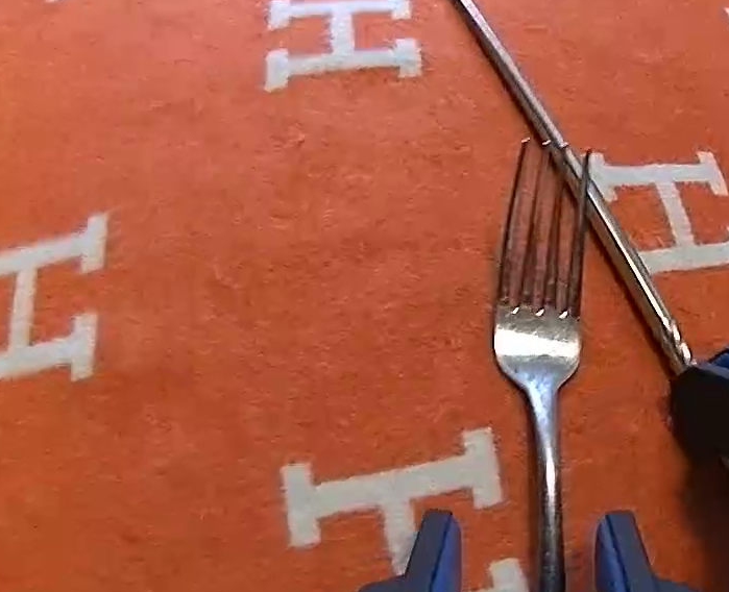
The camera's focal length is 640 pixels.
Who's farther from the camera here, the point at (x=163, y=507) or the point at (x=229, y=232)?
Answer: point at (x=229, y=232)
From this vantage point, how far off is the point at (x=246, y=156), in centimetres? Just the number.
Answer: 16.8
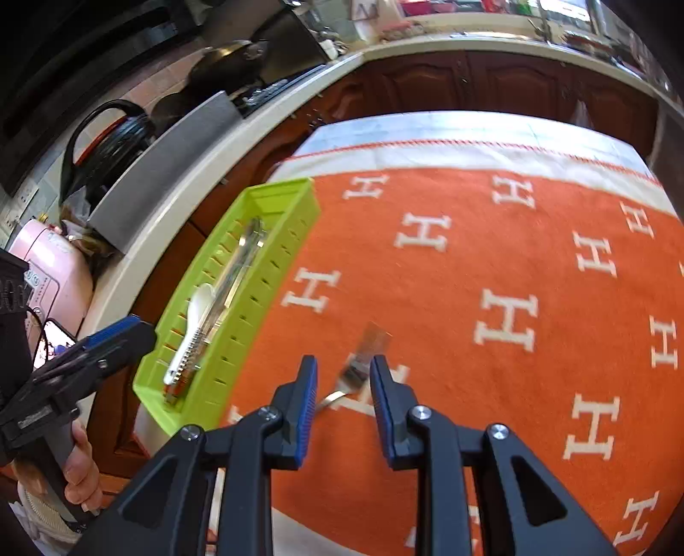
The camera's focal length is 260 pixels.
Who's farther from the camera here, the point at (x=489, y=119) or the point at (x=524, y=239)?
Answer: point at (x=489, y=119)
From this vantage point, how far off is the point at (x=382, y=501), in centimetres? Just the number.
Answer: 13.2
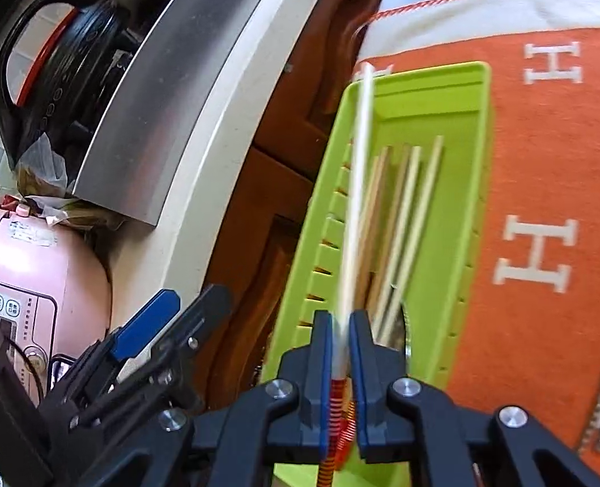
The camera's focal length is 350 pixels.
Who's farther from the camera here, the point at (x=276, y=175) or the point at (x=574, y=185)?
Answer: point at (x=276, y=175)
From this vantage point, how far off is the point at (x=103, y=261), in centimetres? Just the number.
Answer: 43.7
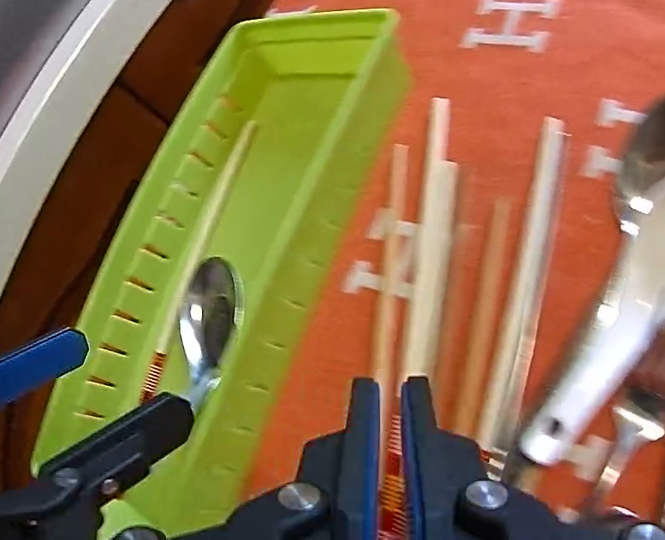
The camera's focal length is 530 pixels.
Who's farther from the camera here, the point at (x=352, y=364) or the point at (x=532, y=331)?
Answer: point at (x=352, y=364)
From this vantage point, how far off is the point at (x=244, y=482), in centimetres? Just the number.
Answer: 23.5
